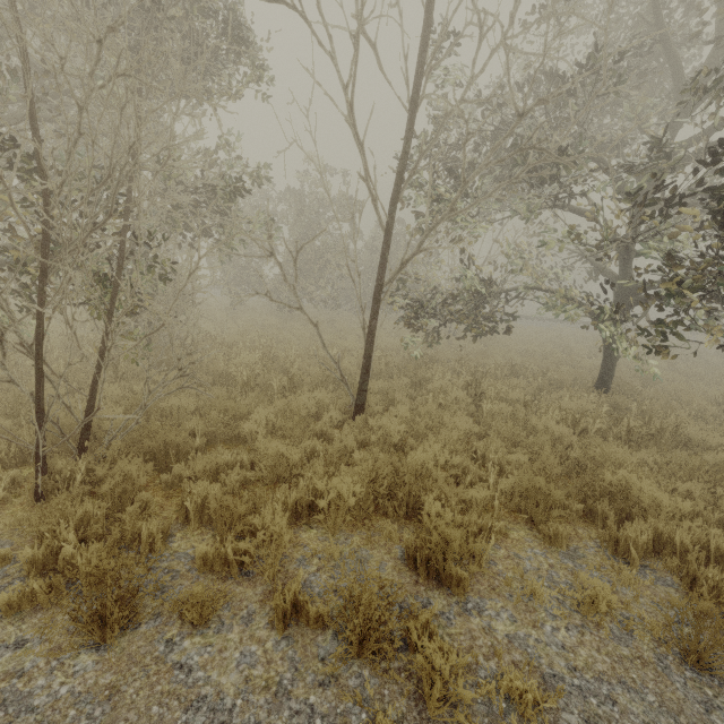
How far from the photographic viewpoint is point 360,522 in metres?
4.45

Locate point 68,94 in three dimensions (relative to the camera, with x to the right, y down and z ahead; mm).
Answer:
(-5768, -5257, 7113)

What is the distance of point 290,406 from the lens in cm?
638

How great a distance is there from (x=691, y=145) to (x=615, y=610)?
394 inches

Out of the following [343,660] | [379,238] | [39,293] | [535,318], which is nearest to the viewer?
[343,660]

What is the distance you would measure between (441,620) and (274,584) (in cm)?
149

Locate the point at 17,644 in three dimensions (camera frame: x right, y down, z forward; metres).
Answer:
(-2.47, 2.02, 2.60)

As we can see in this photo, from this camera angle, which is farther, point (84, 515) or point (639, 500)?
point (639, 500)

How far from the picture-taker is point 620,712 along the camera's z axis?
8.50 feet

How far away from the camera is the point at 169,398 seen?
682 centimetres

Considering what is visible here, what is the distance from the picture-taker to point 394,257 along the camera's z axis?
786 inches

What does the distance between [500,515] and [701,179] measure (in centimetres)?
519

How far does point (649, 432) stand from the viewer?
23.7 feet

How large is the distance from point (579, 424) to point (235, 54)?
31.2 ft

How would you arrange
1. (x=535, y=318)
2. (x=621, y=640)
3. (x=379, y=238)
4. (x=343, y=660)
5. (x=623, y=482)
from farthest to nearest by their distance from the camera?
(x=535, y=318) > (x=379, y=238) > (x=623, y=482) > (x=621, y=640) > (x=343, y=660)

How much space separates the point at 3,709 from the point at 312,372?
7.38 metres

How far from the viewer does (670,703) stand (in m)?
2.69

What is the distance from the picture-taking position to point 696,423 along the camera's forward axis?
895 centimetres

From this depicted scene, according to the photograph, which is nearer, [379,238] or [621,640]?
[621,640]

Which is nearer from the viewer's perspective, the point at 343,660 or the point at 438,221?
the point at 343,660

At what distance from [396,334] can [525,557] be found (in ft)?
43.3

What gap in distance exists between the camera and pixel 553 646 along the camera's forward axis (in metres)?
3.02

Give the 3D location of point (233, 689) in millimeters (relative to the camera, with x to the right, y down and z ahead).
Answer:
(-876, 2233, 2469)
